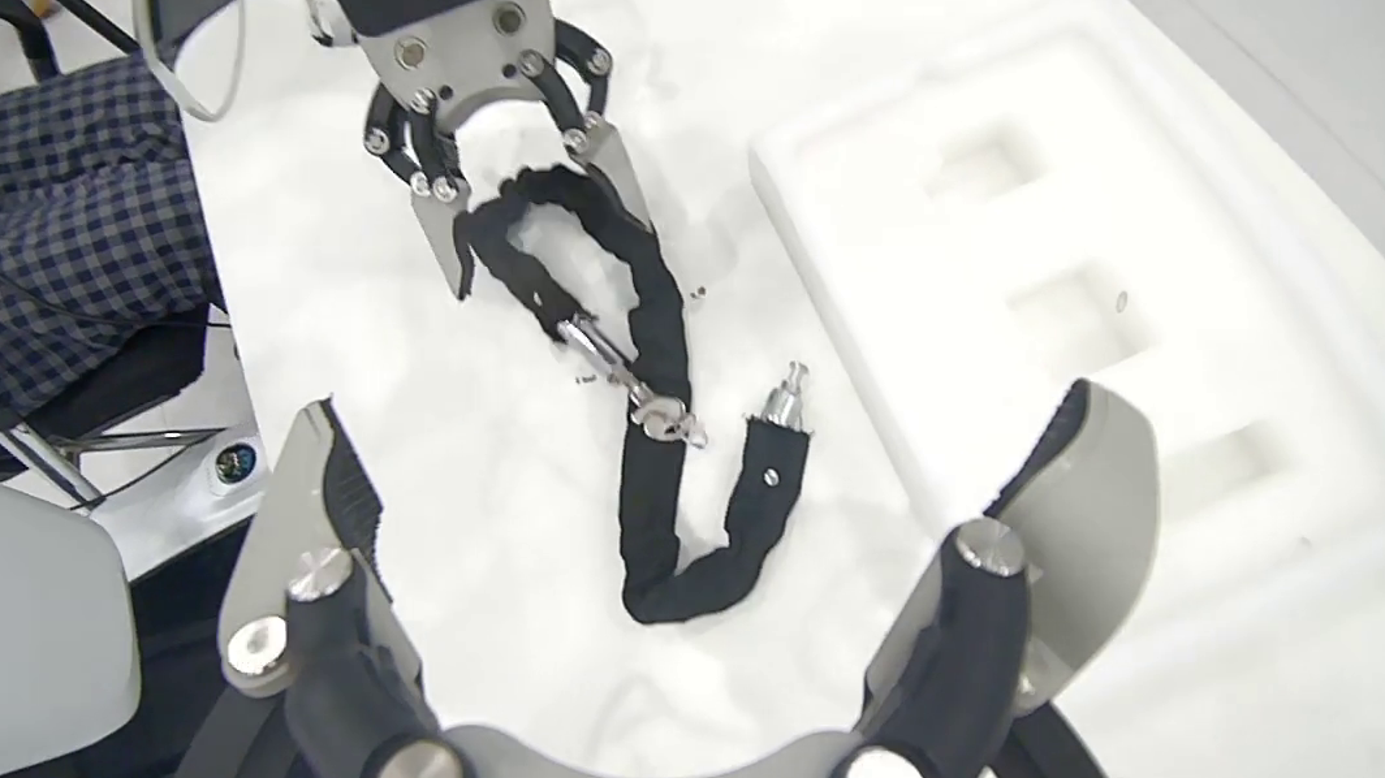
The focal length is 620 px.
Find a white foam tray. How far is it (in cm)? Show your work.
Pixel: (1015, 217)
Edge pixels: (961, 47), (1239, 608)
Apparent span = √((1239 - 961)² + (608 - 47)²) = 626 px
True span ≈ 30.6 cm
Distance = focal length · true span / apparent span = 620 · 30.6 / 626 = 30.3 cm
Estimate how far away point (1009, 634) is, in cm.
7.2
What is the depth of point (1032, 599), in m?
0.082
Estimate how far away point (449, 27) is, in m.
0.231
